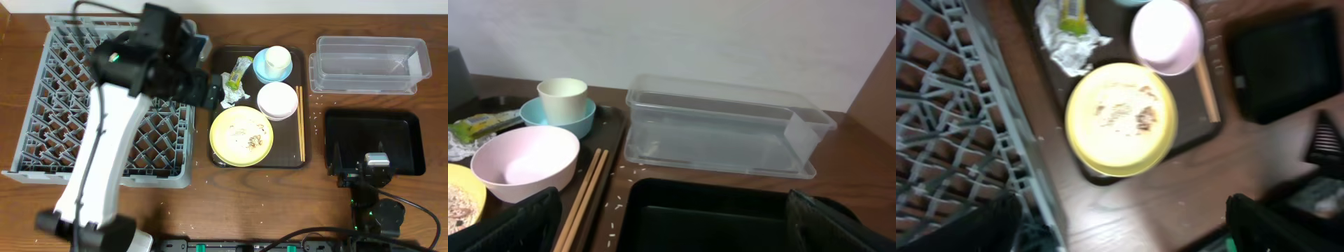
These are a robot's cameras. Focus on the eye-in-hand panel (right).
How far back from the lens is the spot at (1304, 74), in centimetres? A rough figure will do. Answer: Maybe 50cm.
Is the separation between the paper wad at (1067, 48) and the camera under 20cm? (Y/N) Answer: N
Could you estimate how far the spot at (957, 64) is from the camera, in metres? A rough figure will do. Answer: 0.31m from the camera.
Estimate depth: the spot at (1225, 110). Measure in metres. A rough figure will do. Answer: It's about 0.45m away.
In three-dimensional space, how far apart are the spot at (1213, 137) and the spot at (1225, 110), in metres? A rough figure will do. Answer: 0.06m or so.
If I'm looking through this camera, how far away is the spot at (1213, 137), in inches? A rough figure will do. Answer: Maybe 18in.
